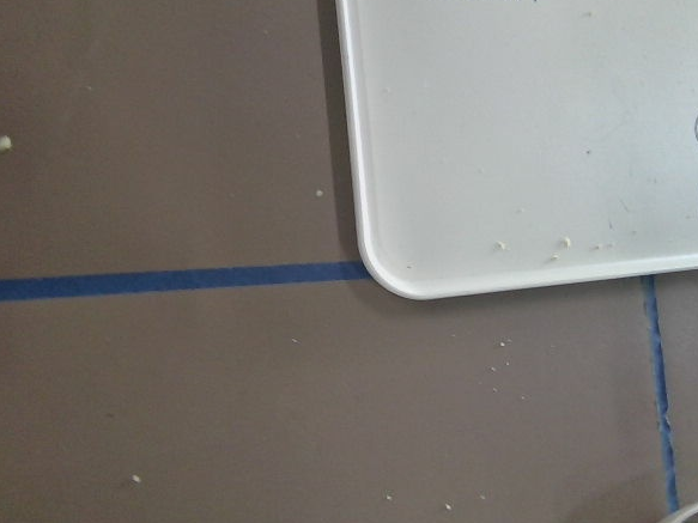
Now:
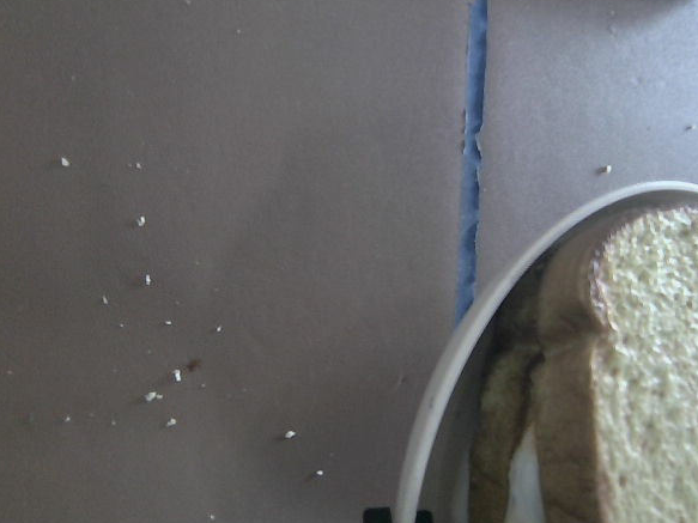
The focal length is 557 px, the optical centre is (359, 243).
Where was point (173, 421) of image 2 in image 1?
out of view
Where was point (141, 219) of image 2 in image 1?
out of view
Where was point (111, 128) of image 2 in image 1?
[470, 480]
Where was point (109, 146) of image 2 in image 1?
[471, 491]
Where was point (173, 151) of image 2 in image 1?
[501, 483]
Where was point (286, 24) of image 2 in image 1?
[548, 384]
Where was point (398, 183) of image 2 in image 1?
[623, 464]
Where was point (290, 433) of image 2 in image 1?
out of view
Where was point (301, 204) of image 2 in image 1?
[571, 495]
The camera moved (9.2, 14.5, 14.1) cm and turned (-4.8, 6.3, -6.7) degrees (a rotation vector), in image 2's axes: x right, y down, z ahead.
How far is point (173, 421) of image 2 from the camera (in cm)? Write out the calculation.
Match in image 1: out of view, so can't triangulate
Estimated depth ≈ 18.7 cm
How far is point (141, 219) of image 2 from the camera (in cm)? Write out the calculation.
Match in image 1: out of view, so can't triangulate
Estimated depth ≈ 18.2 cm
